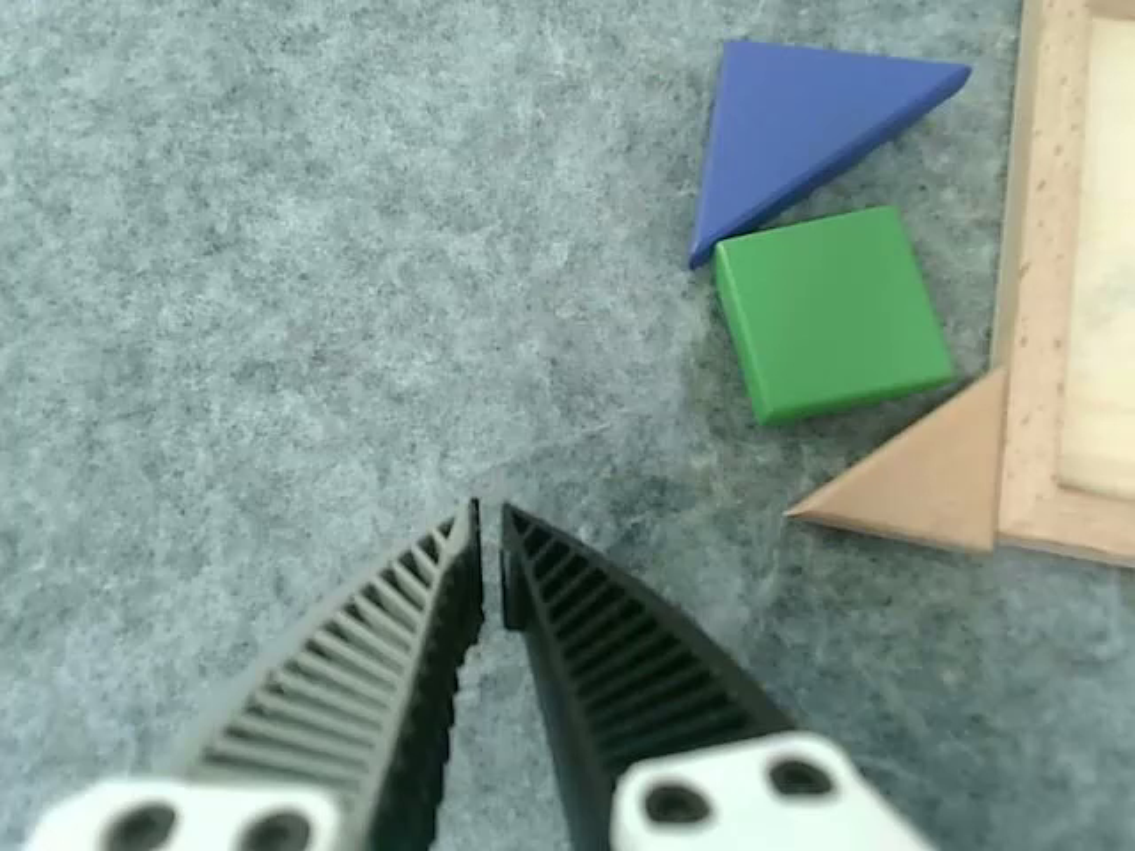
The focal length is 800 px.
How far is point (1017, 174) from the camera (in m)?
0.157
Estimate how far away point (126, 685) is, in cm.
14.6
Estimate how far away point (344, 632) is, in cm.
9.9
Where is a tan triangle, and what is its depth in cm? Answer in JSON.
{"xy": [923, 484], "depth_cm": 13.9}
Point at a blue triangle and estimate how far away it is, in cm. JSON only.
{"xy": [798, 124], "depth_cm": 15.5}
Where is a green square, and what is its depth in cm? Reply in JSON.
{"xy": [834, 314], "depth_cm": 14.6}
